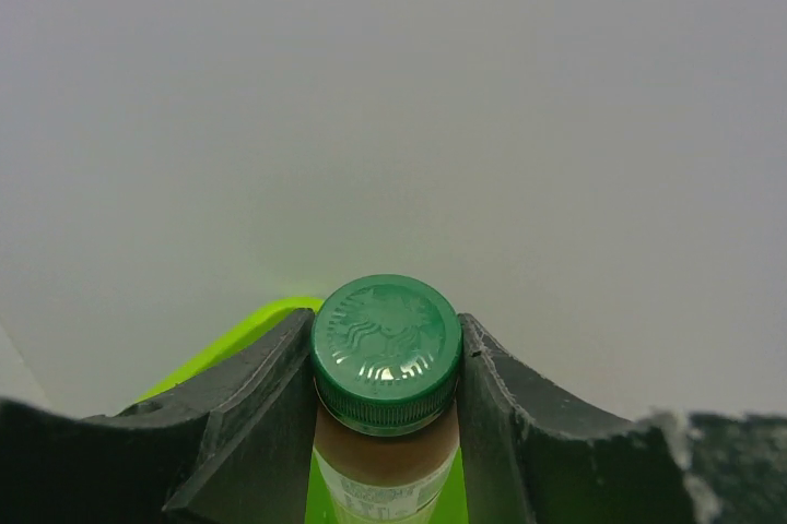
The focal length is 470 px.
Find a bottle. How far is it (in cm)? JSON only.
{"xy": [387, 337], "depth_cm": 11.7}
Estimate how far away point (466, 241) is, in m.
0.47
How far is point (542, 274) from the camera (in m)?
0.49
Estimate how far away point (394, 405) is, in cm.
10.7
